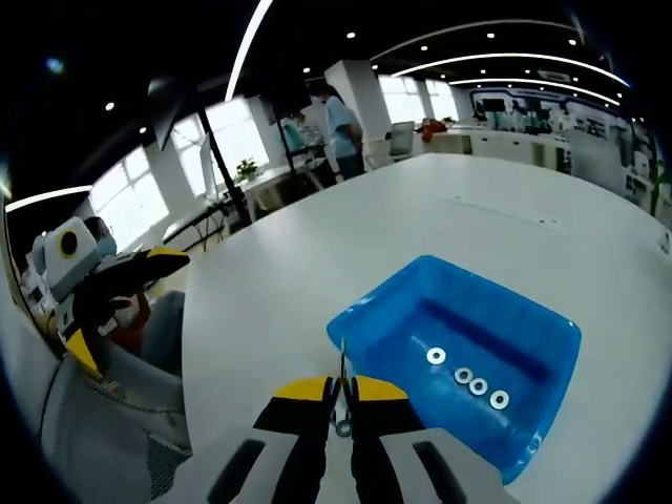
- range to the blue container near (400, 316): 20.4 centimeters.
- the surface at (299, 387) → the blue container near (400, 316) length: 14.2 centimeters.
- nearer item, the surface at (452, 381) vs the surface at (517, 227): The surface at (452, 381).
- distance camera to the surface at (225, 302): 33.0 centimeters.
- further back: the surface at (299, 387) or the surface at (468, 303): The surface at (468, 303).
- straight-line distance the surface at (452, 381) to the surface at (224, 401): 21.6 centimeters.
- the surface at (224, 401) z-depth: 17.8 centimeters.
